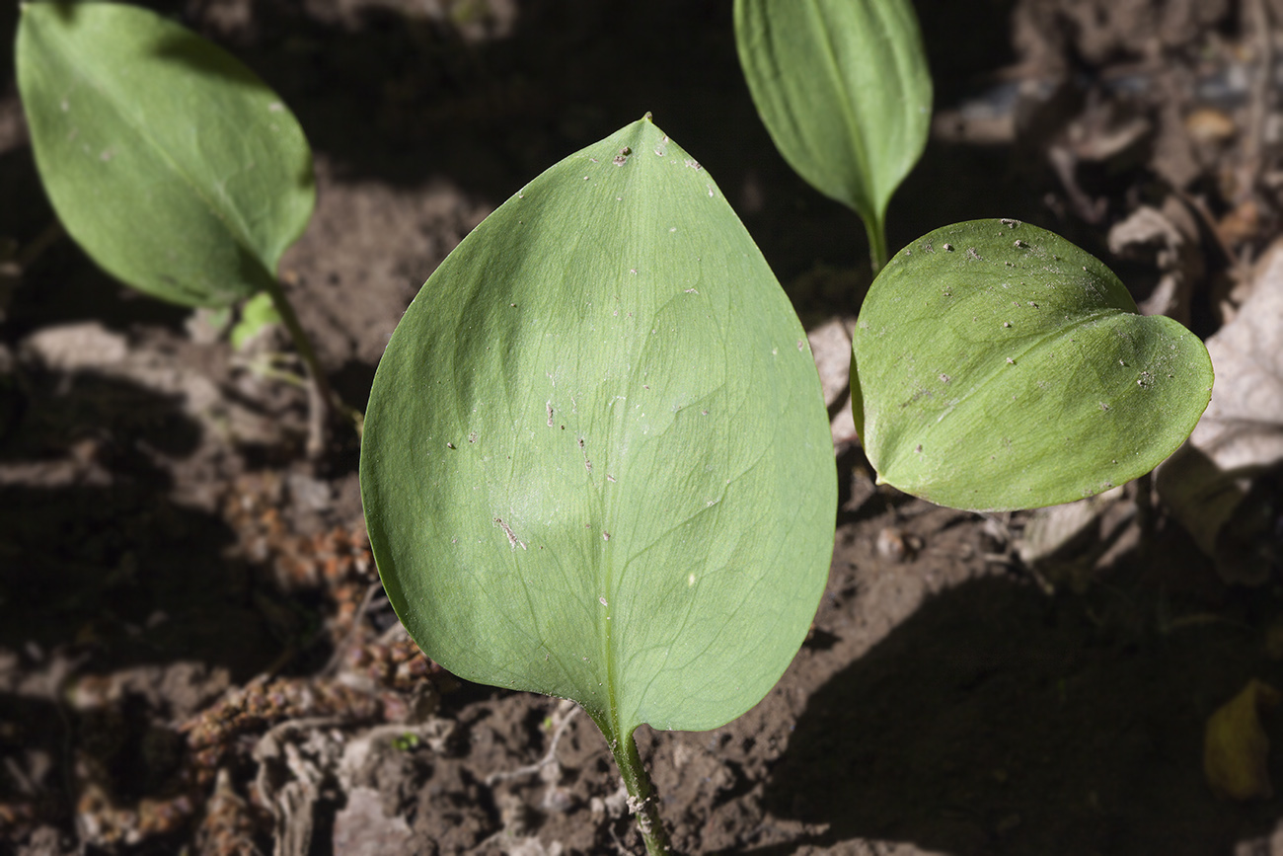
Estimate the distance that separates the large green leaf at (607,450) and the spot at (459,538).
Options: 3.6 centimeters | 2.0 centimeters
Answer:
2.0 centimeters
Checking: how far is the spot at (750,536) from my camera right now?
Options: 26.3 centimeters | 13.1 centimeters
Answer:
13.1 centimeters
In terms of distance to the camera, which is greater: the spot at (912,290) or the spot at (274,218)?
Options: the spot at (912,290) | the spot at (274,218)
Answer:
the spot at (274,218)
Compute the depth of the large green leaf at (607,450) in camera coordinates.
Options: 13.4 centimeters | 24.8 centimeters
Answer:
13.4 centimeters
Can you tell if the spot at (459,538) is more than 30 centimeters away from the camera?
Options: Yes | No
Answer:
No
